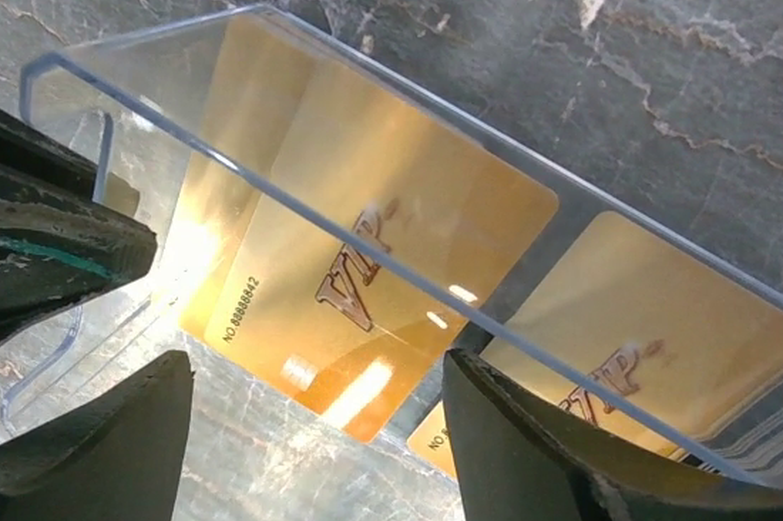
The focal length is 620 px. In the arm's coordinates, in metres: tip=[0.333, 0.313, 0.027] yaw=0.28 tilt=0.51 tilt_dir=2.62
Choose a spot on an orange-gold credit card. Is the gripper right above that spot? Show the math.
Orange-gold credit card: pixel (306, 313)
Going straight down, the gripper lands at: (329, 344)
Offset right in the picture ≈ -0.006 m
Offset up in the picture ≈ 0.008 m
Picture right, in the arm's axes = (cos(yaw), sin(yaw)) = (cos(0.28), sin(0.28)) = (0.961, 0.276)
Picture up, in the arm's axes = (-sin(yaw), cos(yaw)) = (-0.276, 0.961)
Move = offset right × picture right + offset up × picture up = -0.006 × (0.961, 0.276) + 0.008 × (-0.276, 0.961) = (-0.008, 0.006) m
New position = tip + move = (0.333, 0.313) + (-0.008, 0.006) = (0.325, 0.319) m
Distance to move = √((-0.008)² + 0.006²) = 0.010 m
Lined up (within 0.02 m)? 0.010 < 0.02, so yes
